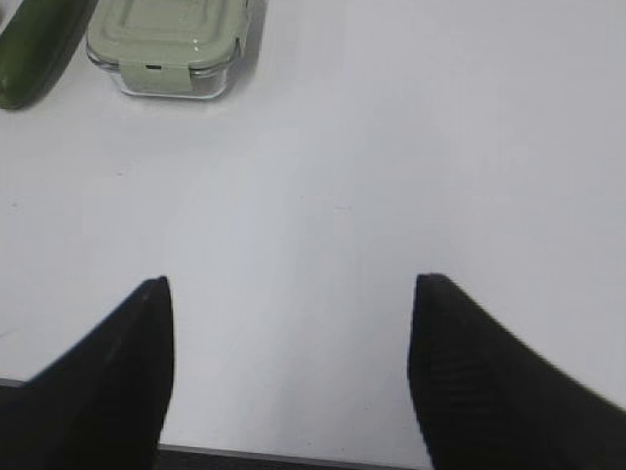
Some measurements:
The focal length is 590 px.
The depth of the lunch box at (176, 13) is 38.4 cm.
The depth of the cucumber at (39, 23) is 41.0 cm.
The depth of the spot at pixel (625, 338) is 34.2 cm.
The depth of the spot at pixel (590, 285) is 35.8 cm.
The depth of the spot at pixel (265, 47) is 45.2 cm.
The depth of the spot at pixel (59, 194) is 38.1 cm.
